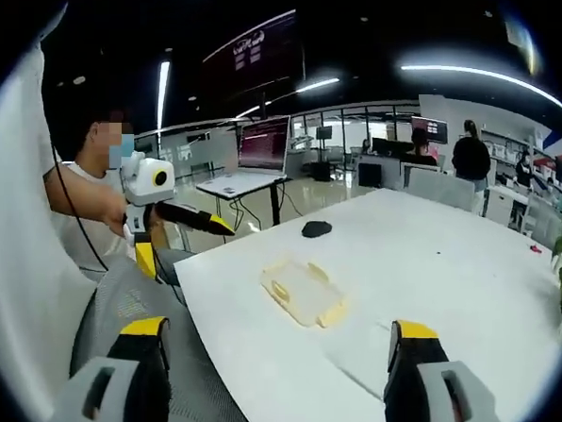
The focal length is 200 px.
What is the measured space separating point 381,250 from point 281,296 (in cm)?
31.7

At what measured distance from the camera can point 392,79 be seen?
3420 mm

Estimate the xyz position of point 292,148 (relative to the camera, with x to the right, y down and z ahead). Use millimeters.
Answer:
(355, -1863, 5726)

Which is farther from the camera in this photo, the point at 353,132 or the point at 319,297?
the point at 353,132

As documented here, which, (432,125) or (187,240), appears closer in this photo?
(187,240)

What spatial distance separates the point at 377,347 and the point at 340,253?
11.35 inches

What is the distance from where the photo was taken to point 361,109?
461.9 centimetres

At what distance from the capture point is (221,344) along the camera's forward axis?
10.24 inches

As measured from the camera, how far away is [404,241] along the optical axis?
519mm

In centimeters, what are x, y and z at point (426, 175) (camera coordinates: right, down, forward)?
(84.6, -22.5, 91.7)

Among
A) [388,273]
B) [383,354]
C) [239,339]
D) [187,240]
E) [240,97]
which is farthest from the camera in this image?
[187,240]

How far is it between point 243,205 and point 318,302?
131.43 inches

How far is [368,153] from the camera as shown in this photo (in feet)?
14.265

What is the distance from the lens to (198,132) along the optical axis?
4.817 meters

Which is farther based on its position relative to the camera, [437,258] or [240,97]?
[240,97]

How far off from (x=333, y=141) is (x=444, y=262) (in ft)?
17.743

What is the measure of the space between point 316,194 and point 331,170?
162.9 centimetres

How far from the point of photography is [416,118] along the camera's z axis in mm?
2230

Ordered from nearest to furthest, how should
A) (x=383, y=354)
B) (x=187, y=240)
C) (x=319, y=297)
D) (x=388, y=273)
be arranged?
(x=383, y=354) → (x=319, y=297) → (x=388, y=273) → (x=187, y=240)

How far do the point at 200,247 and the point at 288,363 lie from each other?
2163mm

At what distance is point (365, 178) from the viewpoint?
14.129ft

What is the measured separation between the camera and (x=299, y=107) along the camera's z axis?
5246mm

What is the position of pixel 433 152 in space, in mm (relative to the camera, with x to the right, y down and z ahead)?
(2258, -916, 2222)
